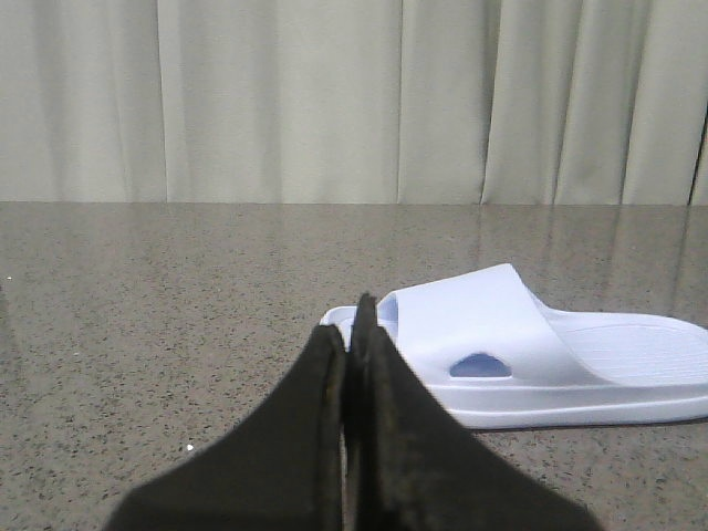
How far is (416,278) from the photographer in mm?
486

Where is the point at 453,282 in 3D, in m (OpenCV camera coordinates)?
(0.060, 0.026, 0.333)

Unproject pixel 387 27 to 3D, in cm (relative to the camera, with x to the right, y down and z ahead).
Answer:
(4.0, -26.3, 67.1)

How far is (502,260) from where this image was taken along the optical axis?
21.03 inches

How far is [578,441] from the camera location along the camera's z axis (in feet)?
0.894

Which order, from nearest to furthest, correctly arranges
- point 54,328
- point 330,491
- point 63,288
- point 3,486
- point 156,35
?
point 330,491, point 3,486, point 54,328, point 63,288, point 156,35

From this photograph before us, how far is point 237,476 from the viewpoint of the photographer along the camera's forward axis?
0.204ft

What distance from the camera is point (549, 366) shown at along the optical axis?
27.5 cm

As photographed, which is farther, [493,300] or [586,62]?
[586,62]

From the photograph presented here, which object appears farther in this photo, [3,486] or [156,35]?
[156,35]

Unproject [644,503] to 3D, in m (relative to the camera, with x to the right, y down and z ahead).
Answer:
(0.122, 0.111, 0.231)

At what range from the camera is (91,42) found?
0.673 m

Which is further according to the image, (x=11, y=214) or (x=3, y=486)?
(x=11, y=214)

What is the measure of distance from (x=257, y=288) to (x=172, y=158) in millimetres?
346

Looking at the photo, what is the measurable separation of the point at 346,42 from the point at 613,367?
52.0 cm

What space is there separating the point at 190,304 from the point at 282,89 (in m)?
0.369

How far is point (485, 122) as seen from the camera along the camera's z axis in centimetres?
70.9

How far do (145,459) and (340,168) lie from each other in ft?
1.720

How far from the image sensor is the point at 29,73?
68.5cm

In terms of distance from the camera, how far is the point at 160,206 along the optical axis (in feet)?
2.413

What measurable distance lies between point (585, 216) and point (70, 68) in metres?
0.678

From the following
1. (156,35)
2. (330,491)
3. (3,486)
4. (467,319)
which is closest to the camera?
(330,491)
